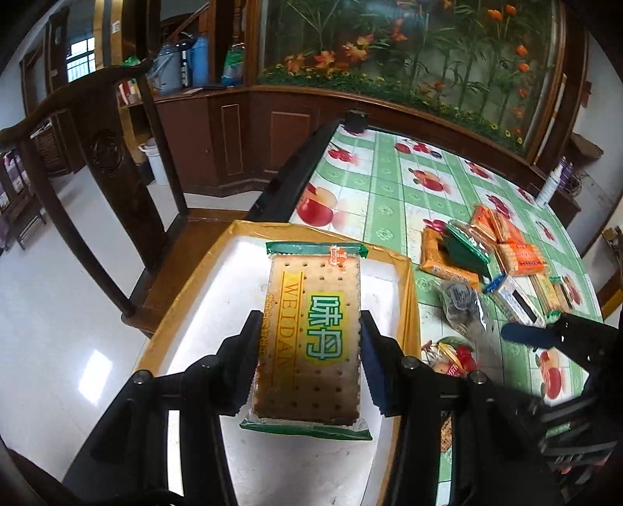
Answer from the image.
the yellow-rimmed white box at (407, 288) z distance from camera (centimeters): 20.2
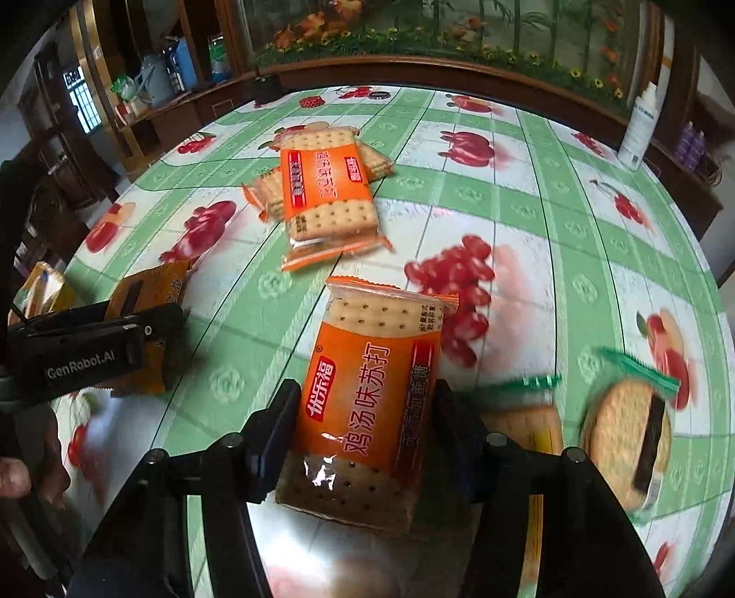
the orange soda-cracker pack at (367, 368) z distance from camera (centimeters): 10.5
